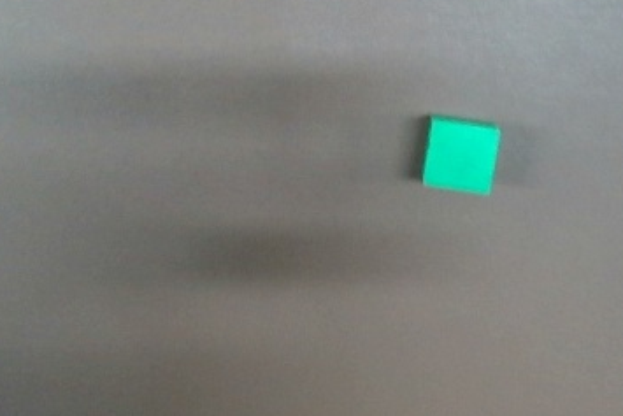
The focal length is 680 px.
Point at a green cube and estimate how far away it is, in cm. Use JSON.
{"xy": [460, 162], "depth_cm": 35.9}
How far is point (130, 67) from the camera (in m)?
0.380
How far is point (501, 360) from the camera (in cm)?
40.6
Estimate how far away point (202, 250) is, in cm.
40.3
